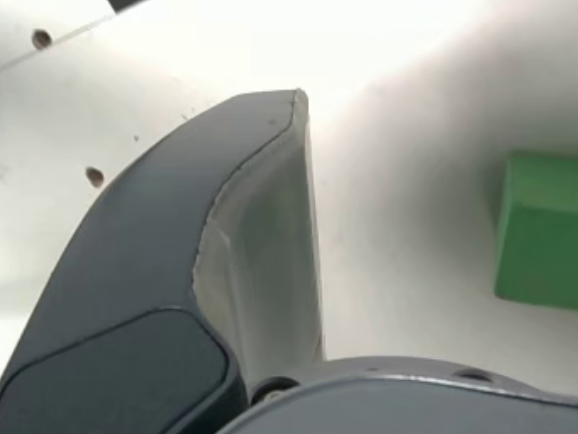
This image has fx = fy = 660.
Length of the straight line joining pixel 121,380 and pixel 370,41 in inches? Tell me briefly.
Roughly 7.6 inches.

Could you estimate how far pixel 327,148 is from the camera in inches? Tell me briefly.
It's 10.6 inches away.

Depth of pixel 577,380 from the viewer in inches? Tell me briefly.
The camera is 11.8 inches from pixel 577,380.

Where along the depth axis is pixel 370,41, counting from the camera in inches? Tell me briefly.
Roughly 9.4 inches from the viewpoint.

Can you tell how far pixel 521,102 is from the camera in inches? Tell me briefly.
About 9.3 inches.

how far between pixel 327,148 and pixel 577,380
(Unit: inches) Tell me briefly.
It comes to 6.1 inches.

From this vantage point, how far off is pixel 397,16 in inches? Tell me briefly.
I'd estimate 9.1 inches.

